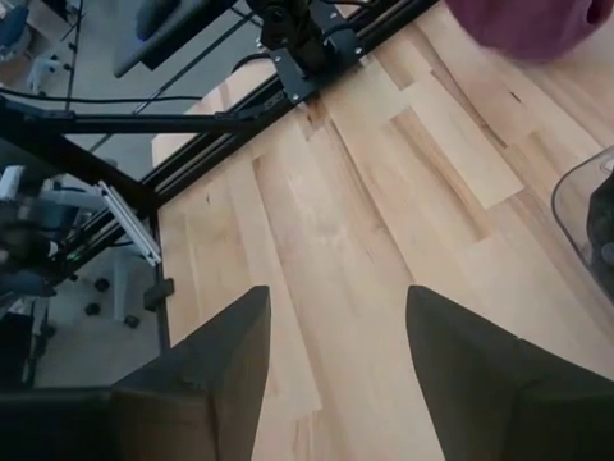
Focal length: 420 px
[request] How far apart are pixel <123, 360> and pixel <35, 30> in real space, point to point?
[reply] roughly 426.9 cm
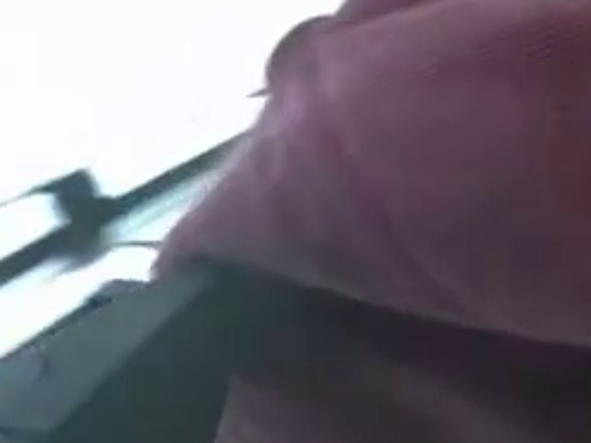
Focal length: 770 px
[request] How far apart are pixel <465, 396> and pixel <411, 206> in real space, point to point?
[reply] roughly 2.9 cm
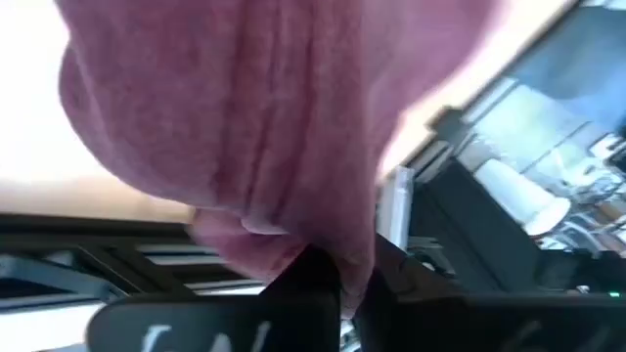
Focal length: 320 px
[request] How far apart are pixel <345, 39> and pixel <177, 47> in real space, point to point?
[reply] roughly 4.5 cm
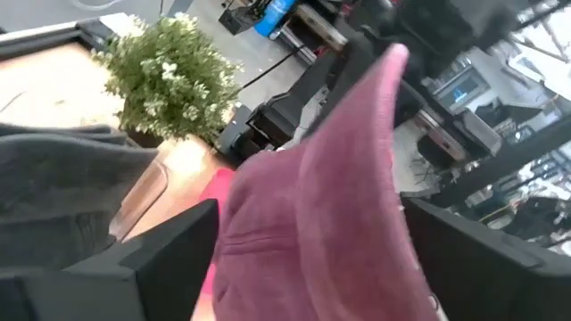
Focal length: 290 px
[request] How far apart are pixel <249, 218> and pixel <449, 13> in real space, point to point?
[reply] roughly 16.3 cm
